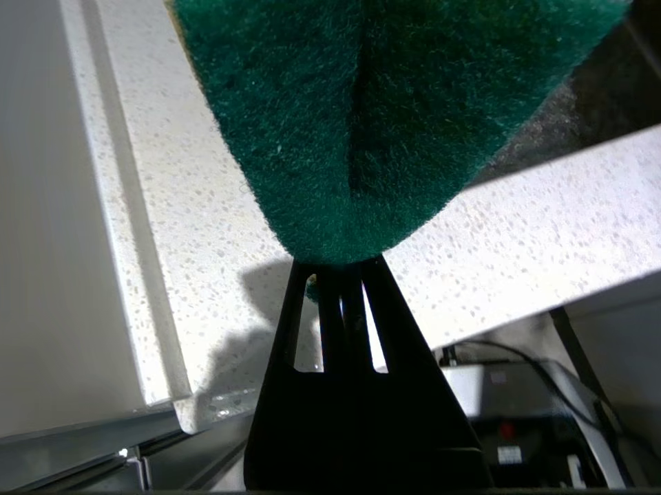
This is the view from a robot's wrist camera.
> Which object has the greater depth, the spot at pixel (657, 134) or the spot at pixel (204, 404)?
The spot at pixel (657, 134).
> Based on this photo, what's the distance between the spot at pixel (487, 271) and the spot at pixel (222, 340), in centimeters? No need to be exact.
19 cm.
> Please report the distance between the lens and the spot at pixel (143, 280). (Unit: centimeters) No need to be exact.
28 cm.
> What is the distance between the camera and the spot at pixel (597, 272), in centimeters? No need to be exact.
32 cm.
